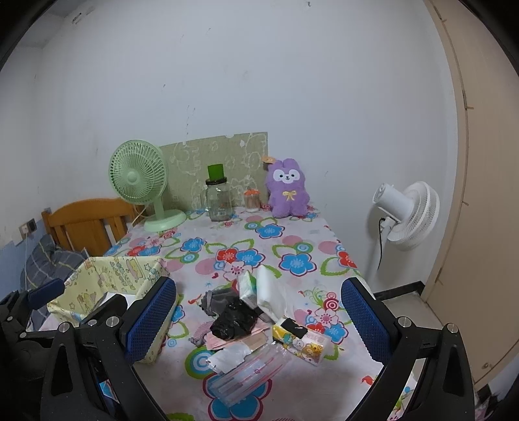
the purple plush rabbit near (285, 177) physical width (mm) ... 120
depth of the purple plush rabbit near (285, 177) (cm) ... 66
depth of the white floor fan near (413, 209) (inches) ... 22
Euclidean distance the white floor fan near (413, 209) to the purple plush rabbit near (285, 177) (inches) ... 20
